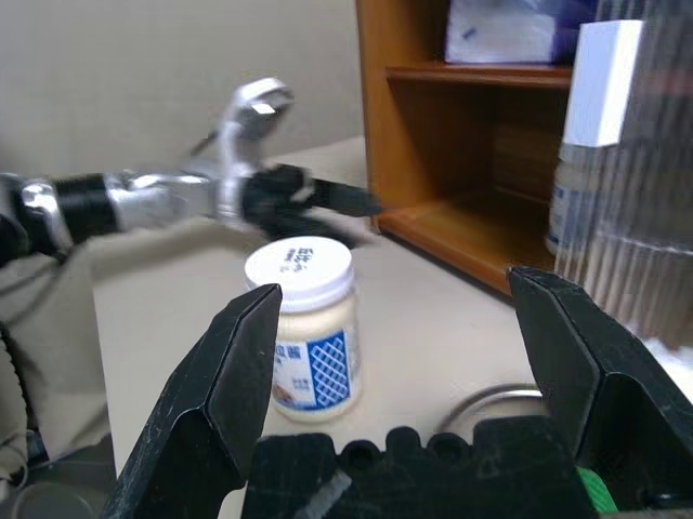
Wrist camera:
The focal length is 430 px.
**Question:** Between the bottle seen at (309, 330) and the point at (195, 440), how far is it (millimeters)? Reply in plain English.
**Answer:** The distance from the point at (195, 440) to the bottle seen at (309, 330) is 130 millimeters.

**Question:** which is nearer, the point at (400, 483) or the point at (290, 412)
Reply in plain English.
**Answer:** In this photo, of the point at (400, 483) and the point at (290, 412), the one closer to the camera is the point at (400, 483).

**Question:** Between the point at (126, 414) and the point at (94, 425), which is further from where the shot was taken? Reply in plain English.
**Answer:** Between the point at (126, 414) and the point at (94, 425), the one that lies farther from the camera is the point at (94, 425).

